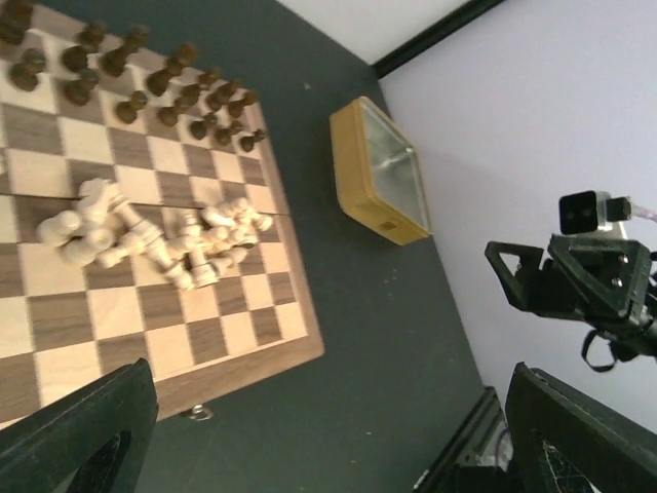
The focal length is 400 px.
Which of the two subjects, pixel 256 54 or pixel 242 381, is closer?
pixel 242 381

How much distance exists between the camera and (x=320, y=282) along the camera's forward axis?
1.522 feet

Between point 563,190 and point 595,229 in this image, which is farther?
point 563,190

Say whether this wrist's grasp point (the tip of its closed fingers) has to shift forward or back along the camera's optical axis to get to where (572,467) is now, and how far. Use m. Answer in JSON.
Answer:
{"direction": "back", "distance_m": 0.021}

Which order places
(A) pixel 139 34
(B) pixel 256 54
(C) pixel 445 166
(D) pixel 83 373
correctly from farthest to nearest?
(C) pixel 445 166 → (B) pixel 256 54 → (A) pixel 139 34 → (D) pixel 83 373

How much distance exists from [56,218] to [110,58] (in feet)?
0.468

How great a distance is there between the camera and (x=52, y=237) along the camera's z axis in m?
0.223

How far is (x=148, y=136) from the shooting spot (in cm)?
30.6

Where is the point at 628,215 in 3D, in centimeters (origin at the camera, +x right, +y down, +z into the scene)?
(28.3, -3.3, 37.7)

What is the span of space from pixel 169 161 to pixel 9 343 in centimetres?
16.8

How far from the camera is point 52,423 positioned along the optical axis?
63 mm

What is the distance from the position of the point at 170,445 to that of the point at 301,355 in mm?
129

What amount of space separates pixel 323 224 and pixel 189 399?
0.947ft

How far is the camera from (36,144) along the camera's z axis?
23.9 centimetres

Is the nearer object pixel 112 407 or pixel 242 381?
pixel 112 407

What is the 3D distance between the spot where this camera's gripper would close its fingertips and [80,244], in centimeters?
19.8

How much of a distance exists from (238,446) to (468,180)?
68.6 centimetres

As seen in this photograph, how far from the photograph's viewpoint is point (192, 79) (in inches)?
14.54

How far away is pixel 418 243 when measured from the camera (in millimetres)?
740

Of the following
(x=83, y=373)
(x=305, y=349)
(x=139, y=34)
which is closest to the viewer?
(x=83, y=373)

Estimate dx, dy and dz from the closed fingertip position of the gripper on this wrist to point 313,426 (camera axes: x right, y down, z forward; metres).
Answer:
(-0.016, 0.135, 0.285)

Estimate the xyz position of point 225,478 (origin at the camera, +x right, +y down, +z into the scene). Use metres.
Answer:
(-0.077, 0.168, 0.293)

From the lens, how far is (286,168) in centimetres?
48.3

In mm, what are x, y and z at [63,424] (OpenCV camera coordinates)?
(-43, 28, 64)

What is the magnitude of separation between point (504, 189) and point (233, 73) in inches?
22.09

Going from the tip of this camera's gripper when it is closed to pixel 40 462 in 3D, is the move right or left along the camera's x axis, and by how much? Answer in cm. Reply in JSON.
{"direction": "left", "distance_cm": 4.4}

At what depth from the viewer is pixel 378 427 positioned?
0.462 meters
